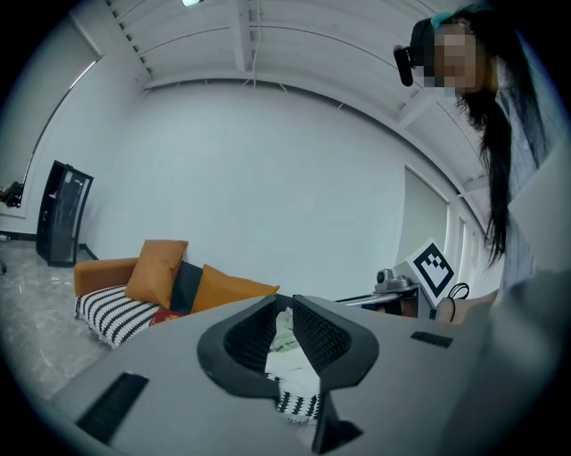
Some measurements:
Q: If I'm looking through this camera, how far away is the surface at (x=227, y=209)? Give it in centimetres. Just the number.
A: 100
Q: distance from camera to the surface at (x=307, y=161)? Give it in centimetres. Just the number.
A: 109
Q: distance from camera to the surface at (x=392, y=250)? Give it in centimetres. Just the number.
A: 113
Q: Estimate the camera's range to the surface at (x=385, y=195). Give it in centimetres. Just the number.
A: 116
